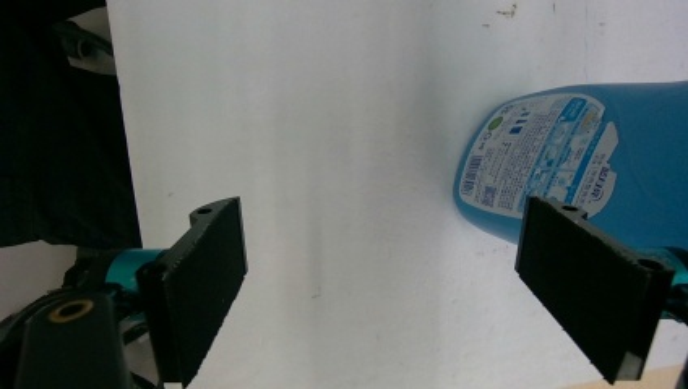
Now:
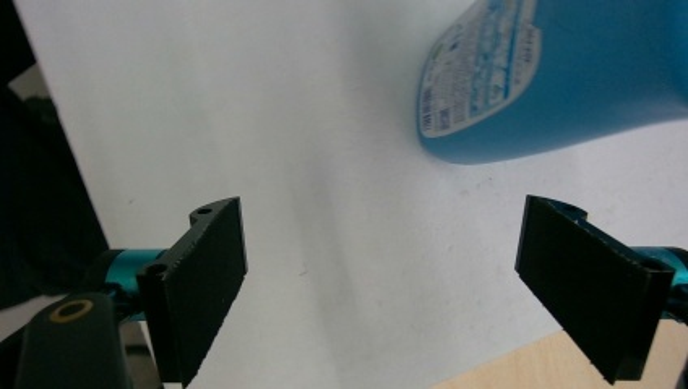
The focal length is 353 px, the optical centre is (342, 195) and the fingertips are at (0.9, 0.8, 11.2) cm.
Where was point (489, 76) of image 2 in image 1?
[548, 184]
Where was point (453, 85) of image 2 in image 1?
[506, 169]
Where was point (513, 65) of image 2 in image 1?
[578, 189]
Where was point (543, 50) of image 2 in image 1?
[613, 194]
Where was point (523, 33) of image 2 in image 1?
[596, 166]
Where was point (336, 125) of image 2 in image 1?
[380, 166]
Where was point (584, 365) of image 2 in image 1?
out of view
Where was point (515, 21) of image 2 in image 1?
[589, 147]
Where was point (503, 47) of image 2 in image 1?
[571, 166]
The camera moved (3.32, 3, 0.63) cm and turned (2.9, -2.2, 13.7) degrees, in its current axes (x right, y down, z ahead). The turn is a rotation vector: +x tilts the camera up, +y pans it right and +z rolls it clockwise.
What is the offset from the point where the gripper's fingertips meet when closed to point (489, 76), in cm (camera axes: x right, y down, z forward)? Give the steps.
In image 1: (548, 184)
Lens distortion: small
With the camera's turn undone = (548, 184) rotated by (-2.9, 2.2, -13.7) degrees = (559, 151)
Shift in y = 151 - 76 = 75 px
Pixels from centre = 151 - 195 = -44 px
Depth = (focal length · move down - pixels from centre · move ahead) / shift = (353 · 3 - (-44) · 0.63) / 75 = (1059 - (-27.72)) / 75 = 1086.72 / 75 = 14.5 cm
Right of the camera = (x - centre x) · depth / focal length = (489 - 342) · 14.5 / 353 = 6.0 cm
Down from the camera = (y - centre y) · depth / focal length = (76 - 195) · 14.5 / 353 = -4.9 cm
From the fingertips = (right, down, depth) - fingertips = (6.0, -4.9, 14.5) - (0.9, 0.8, 11.2) = (5.1, -5.7, 3.3) cm
Would the fingertips close on that exact spot? no
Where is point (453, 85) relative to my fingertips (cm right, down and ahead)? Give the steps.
In image 1: (506, 169)
Lens distortion: small
With the camera's turn undone = (506, 169) rotated by (-2.9, 2.2, -13.7) degrees = (513, 146)
Shift in y = 146 - 85 = 61 px
Pixels from centre = 146 - 195 = -49 px
Depth = (focal length · move down - pixels from centre · move ahead) / shift = (353 · 3 - (-49) · 0.63) / 61 = (1059 - (-30.87)) / 61 = 1089.87 / 61 = 17.9 cm
Right of the camera = (x - centre x) · depth / focal length = (453 - 342) · 17.9 / 353 = 5.6 cm
Down from the camera = (y - centre y) · depth / focal length = (85 - 195) · 17.9 / 353 = -5.6 cm
From the fingertips = (right, down, depth) - fingertips = (5.6, -5.6, 17.9) - (0.9, 0.8, 11.2) = (4.7, -6.4, 6.7) cm
Would the fingertips close on that exact spot? no
